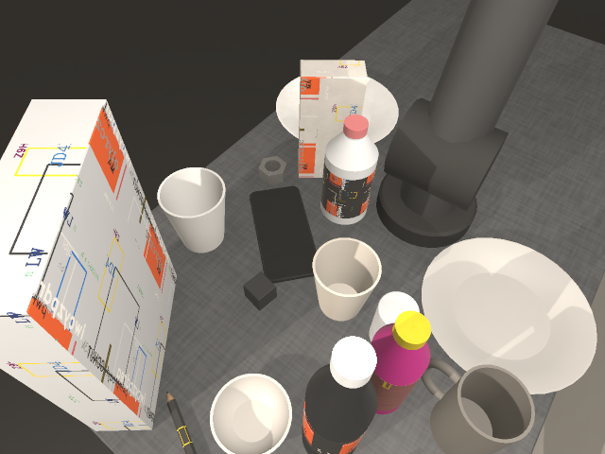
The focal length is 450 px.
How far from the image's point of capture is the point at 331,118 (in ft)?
2.005

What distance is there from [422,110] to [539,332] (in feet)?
1.018

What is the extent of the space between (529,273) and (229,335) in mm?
402

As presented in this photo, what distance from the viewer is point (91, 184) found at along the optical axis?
1.105ft

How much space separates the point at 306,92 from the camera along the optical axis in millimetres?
576

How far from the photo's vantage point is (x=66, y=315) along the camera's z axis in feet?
0.978

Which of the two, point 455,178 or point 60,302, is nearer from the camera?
point 60,302

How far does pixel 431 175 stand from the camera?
54.5 cm

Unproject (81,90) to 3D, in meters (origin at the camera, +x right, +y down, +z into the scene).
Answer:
(-1.126, -0.697, 2.290)

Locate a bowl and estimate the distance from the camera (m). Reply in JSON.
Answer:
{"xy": [250, 415], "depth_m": 0.490}

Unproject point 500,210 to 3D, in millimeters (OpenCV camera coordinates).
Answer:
(298, -25, 675)

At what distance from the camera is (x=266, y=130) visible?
76.8 cm

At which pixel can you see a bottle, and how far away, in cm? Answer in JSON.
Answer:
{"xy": [400, 358], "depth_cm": 39.0}

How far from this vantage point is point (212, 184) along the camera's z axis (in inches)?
23.42

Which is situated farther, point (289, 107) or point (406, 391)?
point (289, 107)

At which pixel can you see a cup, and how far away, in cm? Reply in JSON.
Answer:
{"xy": [345, 276], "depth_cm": 58.0}

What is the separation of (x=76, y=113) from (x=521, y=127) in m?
0.717

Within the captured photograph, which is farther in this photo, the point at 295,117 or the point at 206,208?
the point at 295,117

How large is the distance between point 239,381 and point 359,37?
2.534 metres

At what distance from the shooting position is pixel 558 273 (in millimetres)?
588
